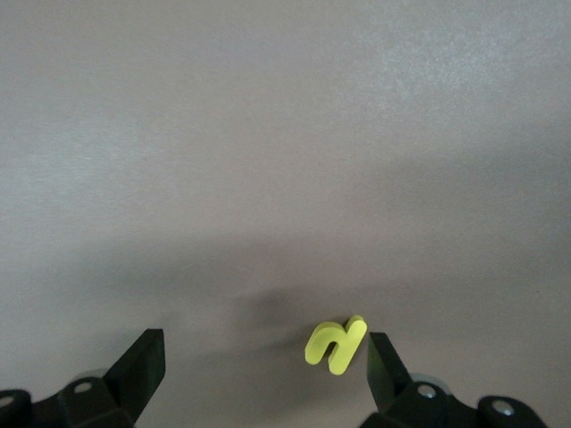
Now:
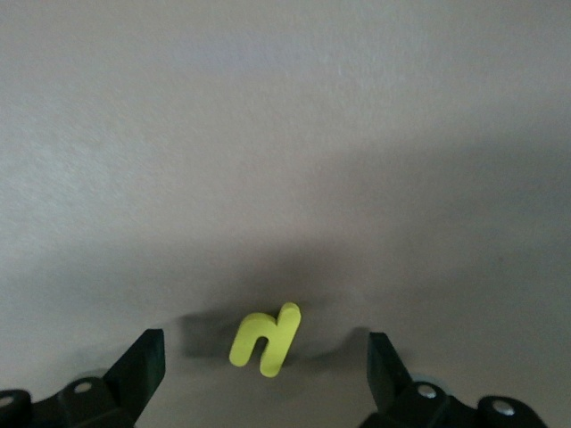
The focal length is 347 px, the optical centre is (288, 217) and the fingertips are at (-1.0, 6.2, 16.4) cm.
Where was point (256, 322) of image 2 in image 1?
[329, 330]
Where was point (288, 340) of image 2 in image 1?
[355, 345]
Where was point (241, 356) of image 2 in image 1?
[315, 356]
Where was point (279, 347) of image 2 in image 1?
[347, 351]
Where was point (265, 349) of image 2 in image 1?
[334, 352]
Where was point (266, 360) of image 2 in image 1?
[335, 361]
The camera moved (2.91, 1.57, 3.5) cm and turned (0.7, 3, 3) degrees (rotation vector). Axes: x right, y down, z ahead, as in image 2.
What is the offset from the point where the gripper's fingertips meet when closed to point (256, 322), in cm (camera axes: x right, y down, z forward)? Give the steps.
Same point in image 1: (329, 330)
Lens distortion: small
With the camera's turn undone = (329, 330) rotated by (-0.7, -3, -3) degrees = (317, 332)
Disparity in x = 317 − 256 = 61 px
Pixels from centre = 317 − 288 = 29 px
Depth = (focal length × move right − pixels from centre × move ahead) / disparity = (347 × 2.91 − 29 × 3.5) / 61 = (1009.77 − 101.5) / 61 = 908.27 / 61 = 14.9 cm
Right of the camera = (x − centre x) × depth / focal length = (256 − 288) × 14.9 / 347 = -1.4 cm
Down from the camera = (y − centre y) × depth / focal length = (322 − 217) × 14.9 / 347 = 4.5 cm
From the fingertips = (right, down, depth) − fingertips = (-1.4, 4.5, 14.9) − (-1.0, 6.2, 16.4) = (-0.4, -1.7, -1.5) cm
Between the fingers? no
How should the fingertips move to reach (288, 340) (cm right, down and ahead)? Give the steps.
Same point in image 1: (355, 345)
Lens distortion: small
With the camera's turn undone = (355, 345) rotated by (-0.7, -3, -3) degrees = (343, 345)
Disparity in x = 343 − 288 = 55 px
Pixels from centre = 343 − 288 = 55 px
Depth = (focal length × move right − pixels from centre × move ahead) / disparity = (347 × 2.91 − 55 × 3.5) / 55 = (1009.77 − 192.5) / 55 = 817.27 / 55 = 14.9 cm
Right of the camera = (x − centre x) × depth / focal length = (288 − 288) × 14.9 / 347 = 0.0 cm
Down from the camera = (y − centre y) × depth / focal length = (340 − 217) × 14.9 / 347 = 5.3 cm
From the fingertips = (right, down, depth) − fingertips = (0.0, 5.3, 14.9) − (-1.0, 6.2, 16.4) = (1.0, -0.9, -1.5) cm
Between the fingers? maybe
